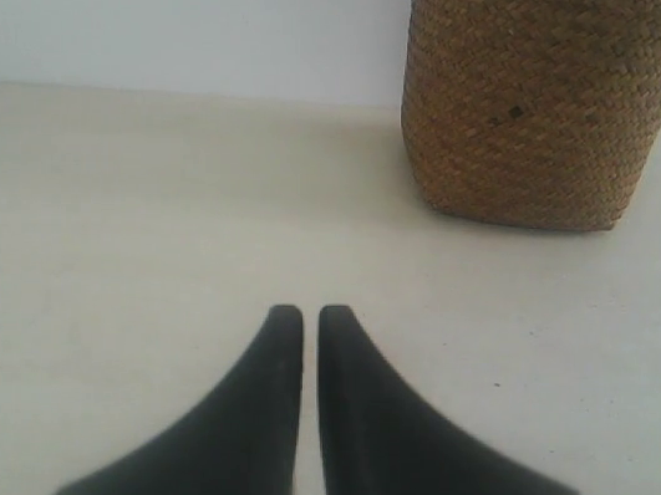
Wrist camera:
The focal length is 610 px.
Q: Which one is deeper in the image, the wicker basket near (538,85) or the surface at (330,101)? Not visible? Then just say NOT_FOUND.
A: The surface at (330,101).
